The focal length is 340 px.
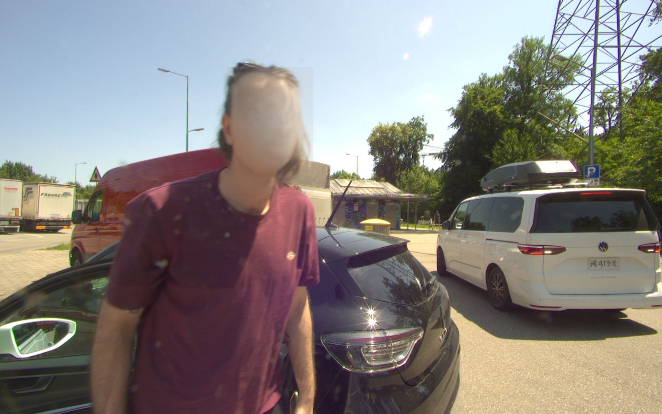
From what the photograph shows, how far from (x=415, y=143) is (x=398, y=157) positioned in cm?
411

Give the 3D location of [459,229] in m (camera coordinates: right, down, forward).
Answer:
(2.85, 0.35, 7.52)

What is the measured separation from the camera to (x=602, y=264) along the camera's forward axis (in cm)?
445

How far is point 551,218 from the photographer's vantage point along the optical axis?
4.52 meters

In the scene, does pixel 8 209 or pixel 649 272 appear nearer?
pixel 649 272

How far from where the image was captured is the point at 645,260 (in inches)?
173

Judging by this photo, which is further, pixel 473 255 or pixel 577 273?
pixel 473 255

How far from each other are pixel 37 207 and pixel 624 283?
3589cm

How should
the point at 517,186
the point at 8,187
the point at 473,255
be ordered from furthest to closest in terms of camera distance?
the point at 8,187, the point at 473,255, the point at 517,186

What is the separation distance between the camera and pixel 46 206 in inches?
1084

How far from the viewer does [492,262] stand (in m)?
5.55

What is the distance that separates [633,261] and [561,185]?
1.43 m

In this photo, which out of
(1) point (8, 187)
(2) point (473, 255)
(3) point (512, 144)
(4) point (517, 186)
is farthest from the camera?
(3) point (512, 144)

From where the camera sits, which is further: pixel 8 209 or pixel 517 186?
pixel 8 209

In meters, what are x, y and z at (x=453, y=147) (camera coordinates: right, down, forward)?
(18.10, -9.33, 50.02)

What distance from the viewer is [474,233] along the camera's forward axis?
6357 mm

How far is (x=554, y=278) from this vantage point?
175 inches

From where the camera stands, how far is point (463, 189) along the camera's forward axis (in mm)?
51387

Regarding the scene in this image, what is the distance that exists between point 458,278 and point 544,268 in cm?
382

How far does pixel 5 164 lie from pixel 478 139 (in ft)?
280

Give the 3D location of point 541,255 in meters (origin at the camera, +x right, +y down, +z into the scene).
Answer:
(2.81, 0.54, 4.51)

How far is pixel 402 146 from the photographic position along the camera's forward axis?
63335 mm

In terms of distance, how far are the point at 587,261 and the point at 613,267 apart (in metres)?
0.31
